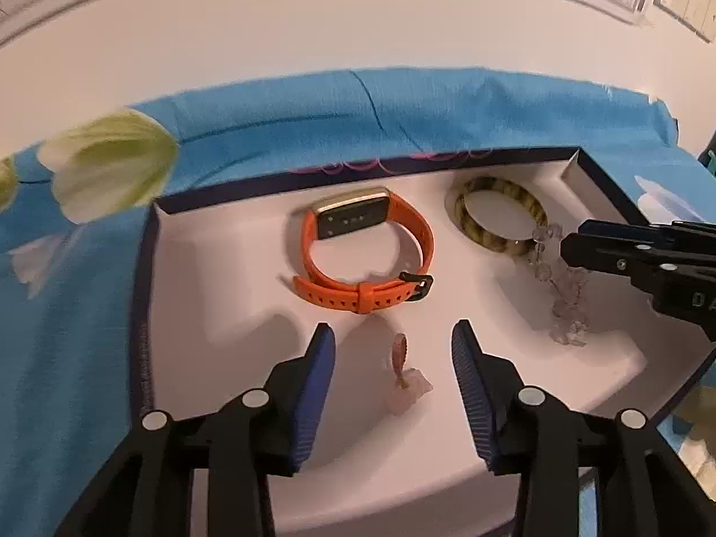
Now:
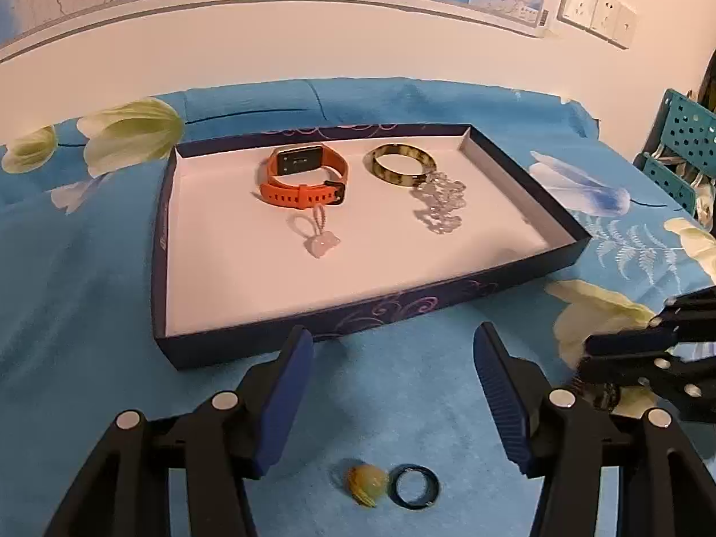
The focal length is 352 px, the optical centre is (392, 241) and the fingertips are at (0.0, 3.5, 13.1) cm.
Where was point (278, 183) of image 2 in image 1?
[325, 279]
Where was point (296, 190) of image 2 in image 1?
[354, 293]
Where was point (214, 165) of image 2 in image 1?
[220, 220]
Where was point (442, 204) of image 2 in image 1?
[567, 293]
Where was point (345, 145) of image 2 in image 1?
[419, 184]
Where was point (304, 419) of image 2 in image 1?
out of view
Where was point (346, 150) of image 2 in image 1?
[422, 194]
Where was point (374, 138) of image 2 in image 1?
[459, 170]
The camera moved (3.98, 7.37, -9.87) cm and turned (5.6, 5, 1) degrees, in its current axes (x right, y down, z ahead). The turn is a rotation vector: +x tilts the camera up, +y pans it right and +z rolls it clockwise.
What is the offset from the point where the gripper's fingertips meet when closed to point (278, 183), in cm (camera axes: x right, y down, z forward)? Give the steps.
Match in image 1: (325, 279)
Lens distortion: small
With the camera's turn undone = (325, 279) rotated by (-5.6, -5, -1) degrees = (292, 317)
Disparity in y = 317 - 183 = 134 px
Pixels from centre = 317 - 241 = 76 px
Depth = (focal length * move down - pixels from centre * move ahead) / disparity = (352 * 7.37 - 76 * (-9.87)) / 134 = (2594.24 - (-750.12)) / 134 = 3344.36 / 134 = 25.0 cm
Right of the camera: about -8.4 cm
Down from the camera: about -4.3 cm
From the fingertips = (right, down, depth) - fingertips = (-8.4, -4.3, 25.0) - (0.0, 3.5, 13.1) = (-8.4, -7.8, 11.9) cm
Between the fingers? no
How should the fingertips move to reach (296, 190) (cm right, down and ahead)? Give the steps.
Match in image 1: (354, 293)
Lens distortion: small
With the camera's turn undone = (354, 293) rotated by (-5.6, -5, -1) degrees = (323, 331)
Disparity in y = 331 - 190 = 141 px
Pixels from centre = 331 - 241 = 90 px
Depth = (focal length * move down - pixels from centre * move ahead) / disparity = (352 * 7.37 - 90 * (-9.87)) / 141 = (2594.24 - (-888.3)) / 141 = 3482.54 / 141 = 24.7 cm
Right of the camera: about -7.0 cm
Down from the camera: about -3.7 cm
From the fingertips = (right, down, depth) - fingertips = (-7.0, -3.7, 24.7) - (0.0, 3.5, 13.1) = (-7.0, -7.2, 11.6) cm
Between the fingers? no
